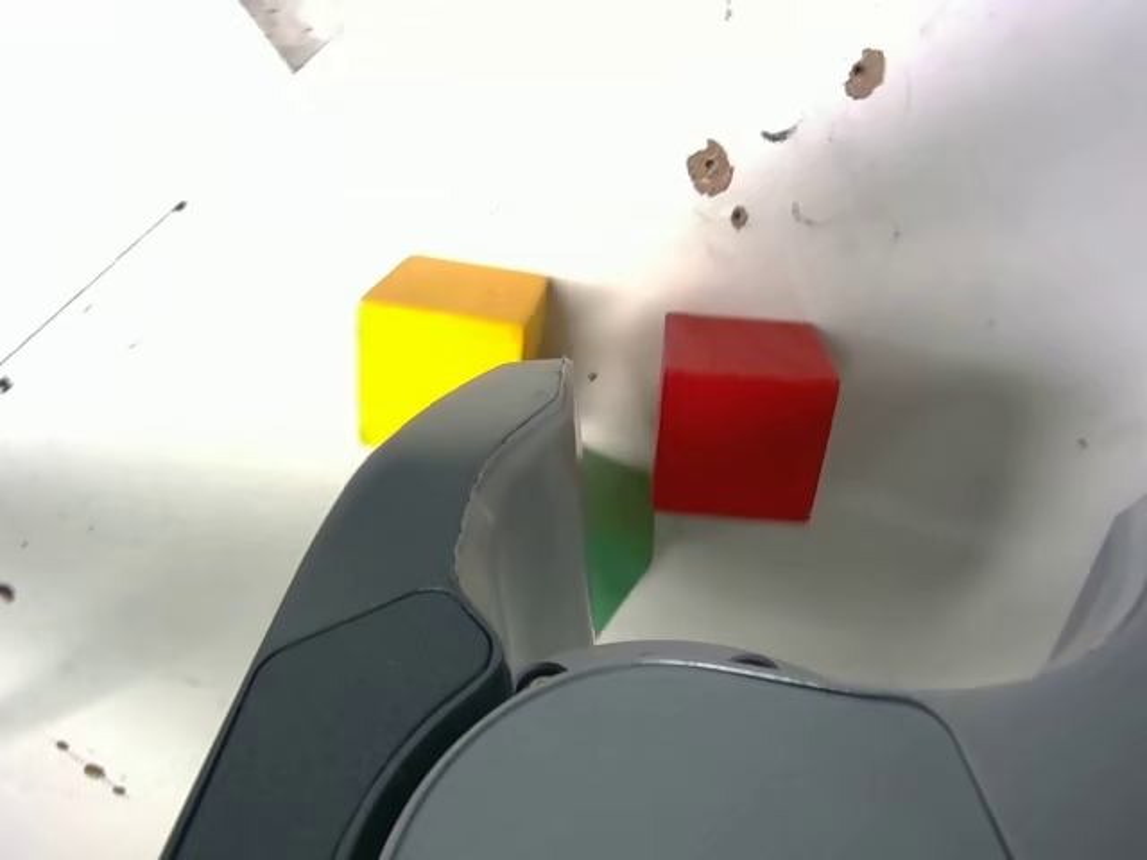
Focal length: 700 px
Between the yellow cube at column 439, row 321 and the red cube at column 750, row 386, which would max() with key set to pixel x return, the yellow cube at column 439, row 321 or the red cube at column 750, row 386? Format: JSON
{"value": "the red cube"}
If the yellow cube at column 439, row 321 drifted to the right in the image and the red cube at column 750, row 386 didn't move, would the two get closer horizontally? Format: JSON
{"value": "yes"}
